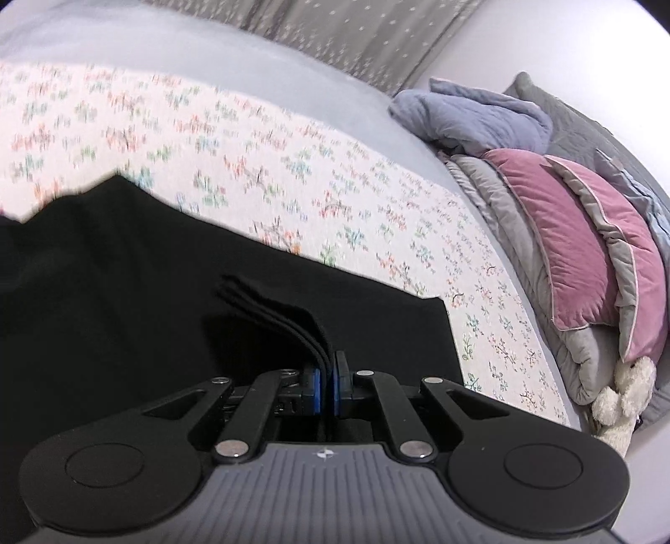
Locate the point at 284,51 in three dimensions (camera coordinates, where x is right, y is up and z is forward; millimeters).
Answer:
(-158, 825, 868)

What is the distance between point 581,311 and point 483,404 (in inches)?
23.50

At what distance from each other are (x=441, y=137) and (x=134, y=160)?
2.943ft

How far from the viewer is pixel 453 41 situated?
5.356 ft

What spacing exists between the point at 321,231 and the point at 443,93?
114.8 cm

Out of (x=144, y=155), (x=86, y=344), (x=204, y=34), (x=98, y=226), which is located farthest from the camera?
(x=204, y=34)

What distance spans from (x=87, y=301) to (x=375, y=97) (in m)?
1.218

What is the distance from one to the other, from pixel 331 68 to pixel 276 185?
1018 millimetres

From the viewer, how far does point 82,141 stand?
0.718 ft

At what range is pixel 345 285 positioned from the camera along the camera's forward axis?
28.4 centimetres

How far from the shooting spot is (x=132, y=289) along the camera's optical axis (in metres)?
0.171

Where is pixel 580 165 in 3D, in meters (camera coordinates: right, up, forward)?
(0.657, 0.314, 0.575)

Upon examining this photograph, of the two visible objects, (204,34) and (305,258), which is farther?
(204,34)

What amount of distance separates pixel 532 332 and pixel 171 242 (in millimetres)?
599

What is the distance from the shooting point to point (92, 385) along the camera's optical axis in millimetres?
128

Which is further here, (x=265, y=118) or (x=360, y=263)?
(x=265, y=118)

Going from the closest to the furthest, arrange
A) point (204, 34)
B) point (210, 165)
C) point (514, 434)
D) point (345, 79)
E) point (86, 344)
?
point (514, 434) → point (86, 344) → point (210, 165) → point (204, 34) → point (345, 79)

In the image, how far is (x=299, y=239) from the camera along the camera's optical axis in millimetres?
302

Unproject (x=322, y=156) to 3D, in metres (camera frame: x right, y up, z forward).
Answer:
(-0.010, 0.192, 0.438)

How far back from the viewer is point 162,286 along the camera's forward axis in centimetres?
18.3

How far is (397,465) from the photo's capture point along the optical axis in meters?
0.056

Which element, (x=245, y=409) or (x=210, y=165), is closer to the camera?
(x=245, y=409)

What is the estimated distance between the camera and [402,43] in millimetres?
1660
